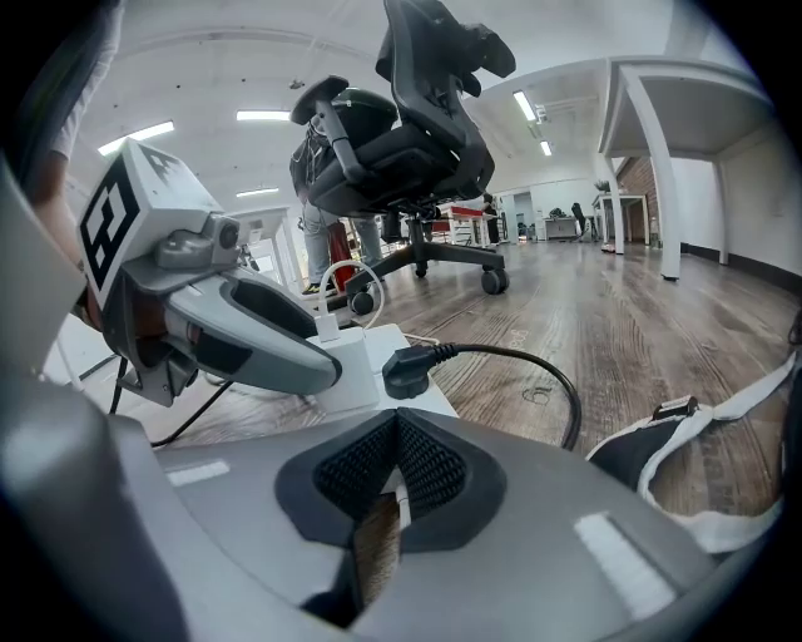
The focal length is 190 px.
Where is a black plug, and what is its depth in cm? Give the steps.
Pixel: (405, 373)
Opposite edges: (390, 395), (430, 346)
Span in pixels = √((430 − 390)² + (395 − 346)²) = 63 px
Actual span ≈ 4.8 cm
Distance from the camera = focal length × actual span / span in pixels = 190 × 4.8 / 63 = 14.5 cm
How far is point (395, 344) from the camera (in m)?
0.225
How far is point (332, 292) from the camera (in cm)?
100.5
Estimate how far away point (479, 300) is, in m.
0.422
